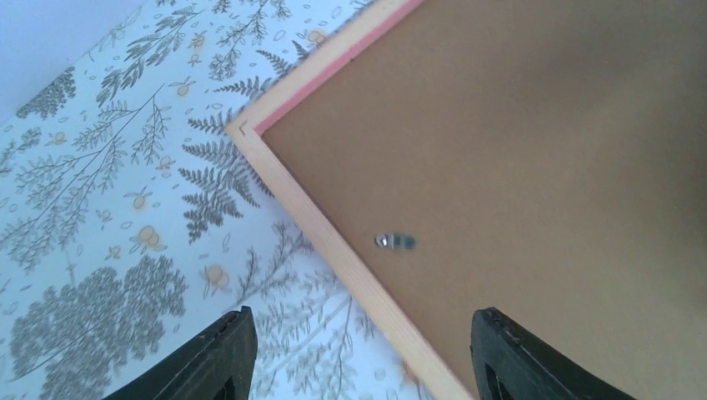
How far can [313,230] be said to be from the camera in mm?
205

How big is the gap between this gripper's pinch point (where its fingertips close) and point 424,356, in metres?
0.10

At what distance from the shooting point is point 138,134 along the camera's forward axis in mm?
265

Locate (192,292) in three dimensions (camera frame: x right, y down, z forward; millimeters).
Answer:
(-104, 59, 229)

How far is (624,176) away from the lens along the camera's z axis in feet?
0.66

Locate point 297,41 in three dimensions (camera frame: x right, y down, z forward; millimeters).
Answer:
(-42, -115, 262)

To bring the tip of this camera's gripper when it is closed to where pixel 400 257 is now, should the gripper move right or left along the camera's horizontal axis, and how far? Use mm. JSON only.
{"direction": "right", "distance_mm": 25}

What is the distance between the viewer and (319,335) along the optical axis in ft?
0.69

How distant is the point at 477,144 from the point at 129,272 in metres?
0.24

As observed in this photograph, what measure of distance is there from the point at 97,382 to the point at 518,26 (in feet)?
1.16

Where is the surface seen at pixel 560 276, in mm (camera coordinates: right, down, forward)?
(112, 42, 195)

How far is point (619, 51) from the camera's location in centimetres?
22.0

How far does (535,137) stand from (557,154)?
1.6cm

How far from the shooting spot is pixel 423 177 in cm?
22.2

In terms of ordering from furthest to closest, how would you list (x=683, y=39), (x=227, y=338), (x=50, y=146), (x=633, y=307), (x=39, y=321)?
(x=50, y=146)
(x=39, y=321)
(x=683, y=39)
(x=633, y=307)
(x=227, y=338)

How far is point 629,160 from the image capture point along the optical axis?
0.669ft

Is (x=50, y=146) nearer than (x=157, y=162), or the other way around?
(x=157, y=162)

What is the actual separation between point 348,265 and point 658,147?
7.42 inches

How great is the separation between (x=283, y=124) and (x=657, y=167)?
0.22 meters

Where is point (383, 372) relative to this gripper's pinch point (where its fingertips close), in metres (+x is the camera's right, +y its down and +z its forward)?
(0.014, 0.062, 0.104)

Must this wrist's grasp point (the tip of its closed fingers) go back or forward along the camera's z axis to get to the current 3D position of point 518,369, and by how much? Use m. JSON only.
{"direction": "back", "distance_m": 0.028}

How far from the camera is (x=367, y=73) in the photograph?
0.24m

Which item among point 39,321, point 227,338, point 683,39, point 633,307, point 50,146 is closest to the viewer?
point 227,338

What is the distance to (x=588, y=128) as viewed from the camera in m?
0.21

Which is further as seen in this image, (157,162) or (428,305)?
(157,162)

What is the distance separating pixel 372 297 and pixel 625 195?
0.500 feet
